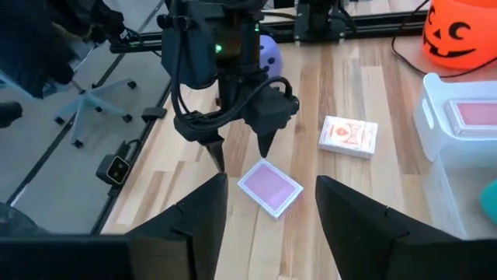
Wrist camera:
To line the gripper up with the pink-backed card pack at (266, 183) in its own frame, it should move 2 centimetres to the right and 16 centimetres down.
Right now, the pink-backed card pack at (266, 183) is 32 centimetres from the gripper tips.
